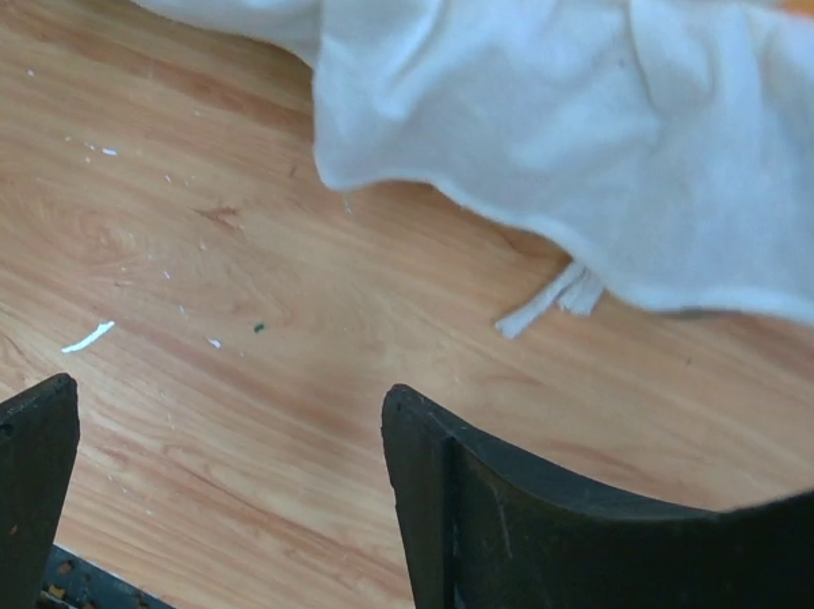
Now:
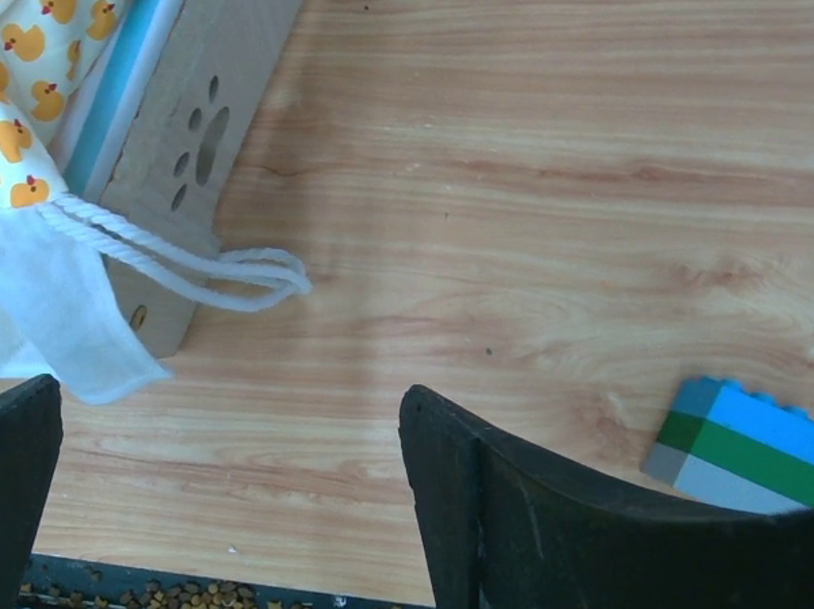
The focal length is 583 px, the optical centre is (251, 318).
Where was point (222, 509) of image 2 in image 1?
[323, 592]
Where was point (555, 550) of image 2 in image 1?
on the gripper
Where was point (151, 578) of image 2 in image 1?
out of view
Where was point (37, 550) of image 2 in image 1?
[94, 560]
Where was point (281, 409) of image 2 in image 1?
hidden
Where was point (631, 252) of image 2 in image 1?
out of view
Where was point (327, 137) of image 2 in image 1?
hidden
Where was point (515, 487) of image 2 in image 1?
on the gripper
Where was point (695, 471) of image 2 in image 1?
out of view
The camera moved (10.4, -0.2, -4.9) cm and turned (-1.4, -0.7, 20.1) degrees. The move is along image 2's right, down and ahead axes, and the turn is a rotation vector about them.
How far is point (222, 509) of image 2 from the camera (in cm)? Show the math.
In image 1: (323, 592)
Lens distortion: small
With the camera's turn undone = (323, 592) rotated by (1.4, 0.7, -20.1) degrees = (416, 534)
Parallax in x = 416 - 222 = 194 px
Pixels from centre = 416 - 251 = 165 px
Depth = (focal length × move right - pixels from centre × move ahead) / parallax = (583 × 10.4 - 165 × (-4.9)) / 194 = (6063.2 - (-808.5)) / 194 = 6871.7 / 194 = 35.4 cm
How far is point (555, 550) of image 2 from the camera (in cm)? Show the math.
In image 1: it moves with the camera, so can't triangulate
Estimated depth ≈ 7.0 cm
